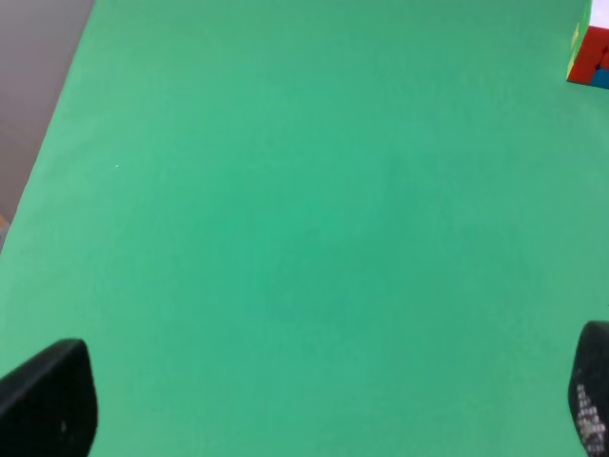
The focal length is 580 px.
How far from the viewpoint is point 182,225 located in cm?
41.6

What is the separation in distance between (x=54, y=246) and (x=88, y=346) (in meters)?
0.086

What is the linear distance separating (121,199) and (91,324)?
0.099m

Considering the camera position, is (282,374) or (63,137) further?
(63,137)

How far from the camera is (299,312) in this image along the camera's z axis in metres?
0.374

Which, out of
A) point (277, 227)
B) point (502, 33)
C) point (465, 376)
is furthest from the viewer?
point (502, 33)

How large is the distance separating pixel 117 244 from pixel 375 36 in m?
0.286

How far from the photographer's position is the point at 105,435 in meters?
0.339

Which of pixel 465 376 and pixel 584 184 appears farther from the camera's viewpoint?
pixel 584 184

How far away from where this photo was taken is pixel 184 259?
401 millimetres

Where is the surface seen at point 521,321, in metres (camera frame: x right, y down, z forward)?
(0.136, 0.060, 0.363)

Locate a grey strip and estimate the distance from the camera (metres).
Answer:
(33,86), 0.634 metres

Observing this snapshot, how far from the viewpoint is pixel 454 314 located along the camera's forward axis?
36.8cm

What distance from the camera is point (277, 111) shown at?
0.472 metres

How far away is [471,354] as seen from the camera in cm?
35.3

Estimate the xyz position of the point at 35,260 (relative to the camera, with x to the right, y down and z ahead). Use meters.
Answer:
(-0.186, 0.025, 0.407)

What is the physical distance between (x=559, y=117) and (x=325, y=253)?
21.6 cm

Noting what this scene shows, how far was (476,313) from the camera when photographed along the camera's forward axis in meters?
0.367
